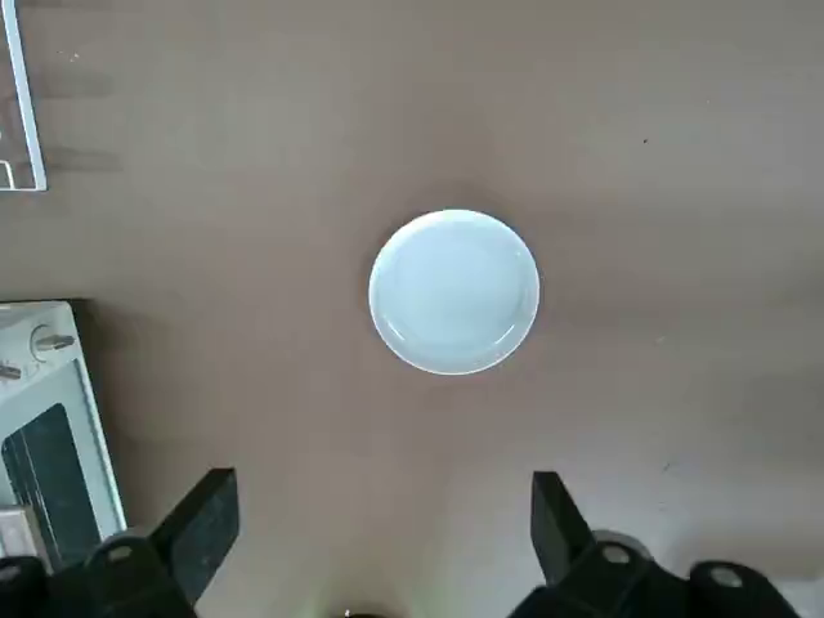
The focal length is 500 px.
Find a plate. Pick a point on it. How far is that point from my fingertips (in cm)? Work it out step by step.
Where the fingertips would meet: at (387, 478), depth ≈ 15.6 cm
Plate: at (453, 282), depth ≈ 55.8 cm
Ahead = object depth − fingertip depth = 55.8 − 15.6 = 40.2 cm
Right of the fingertips ≈ 5.2 cm
Down from the fingertips ≈ -8.8 cm
Straight-line distance = √(ahead² + right² + down²) = √(40.2² + 5.2² + (-8.8)²) = 41.5 cm
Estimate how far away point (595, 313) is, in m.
0.576
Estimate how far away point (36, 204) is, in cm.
53.5
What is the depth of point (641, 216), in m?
0.544
